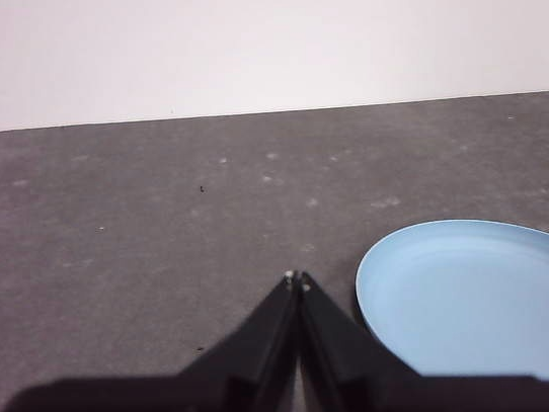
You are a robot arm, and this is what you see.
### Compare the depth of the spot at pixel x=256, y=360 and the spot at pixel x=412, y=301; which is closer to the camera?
spot at pixel x=256, y=360

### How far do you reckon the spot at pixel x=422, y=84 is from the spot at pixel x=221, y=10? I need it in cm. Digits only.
37.3

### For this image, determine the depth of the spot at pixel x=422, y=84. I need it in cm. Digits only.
81.2

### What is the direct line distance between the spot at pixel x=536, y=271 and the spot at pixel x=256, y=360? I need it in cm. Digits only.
35.2

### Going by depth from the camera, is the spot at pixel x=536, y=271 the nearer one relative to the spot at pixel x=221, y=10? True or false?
True

